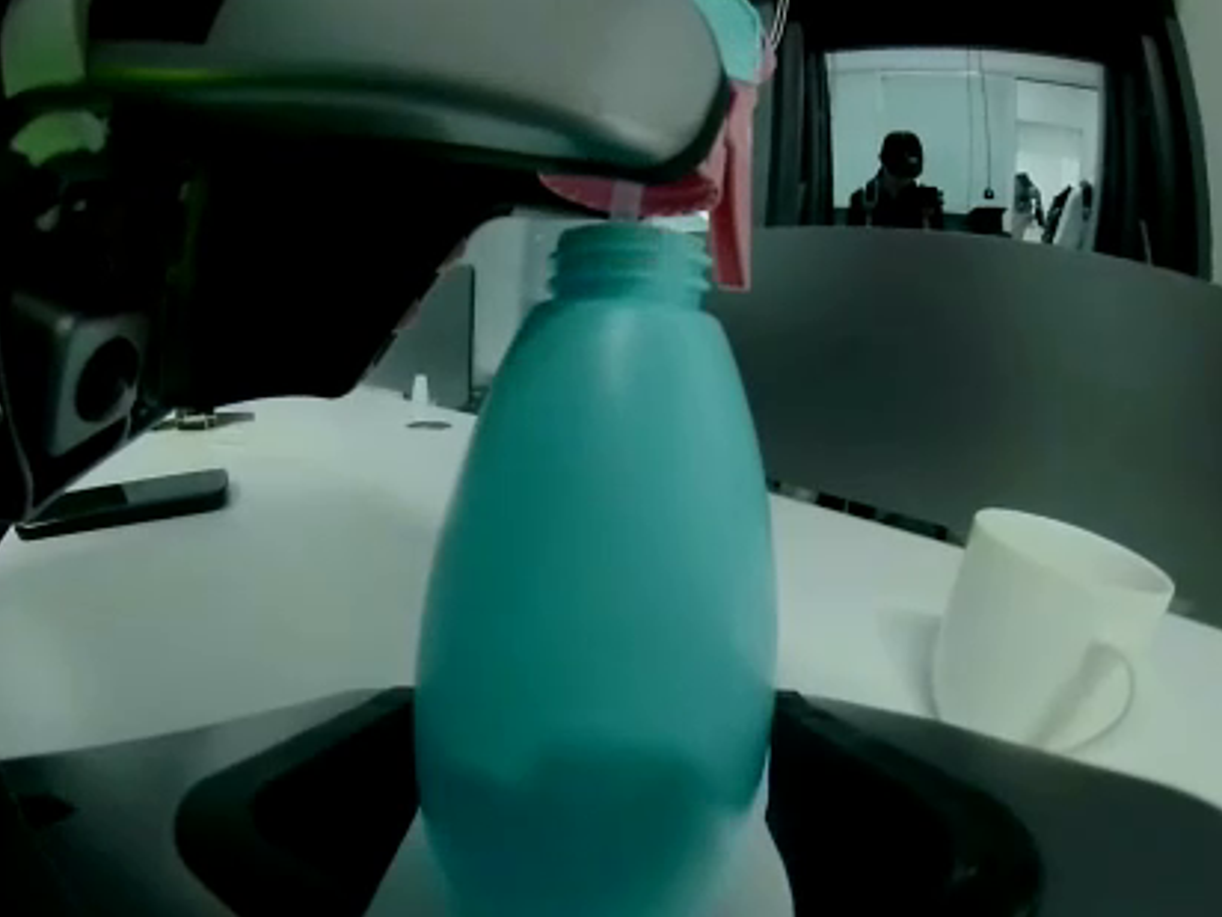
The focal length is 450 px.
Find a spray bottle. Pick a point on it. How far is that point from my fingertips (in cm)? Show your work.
Where the fingertips would meet: at (562, 684), depth ≈ 10.7 cm
Spray bottle: at (594, 606), depth ≈ 6.0 cm
Forward = object depth - fingertip depth = 6.0 - 10.7 = -4.7 cm
Right of the fingertips ≈ 0.8 cm
Down from the fingertips ≈ -3.5 cm
Distance = sqrt(forward^2 + right^2 + down^2) = sqrt((-4.7)^2 + 0.8^2 + (-3.5)^2) = 5.9 cm
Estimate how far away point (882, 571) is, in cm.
27.1
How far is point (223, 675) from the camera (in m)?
0.14
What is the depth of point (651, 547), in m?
0.06
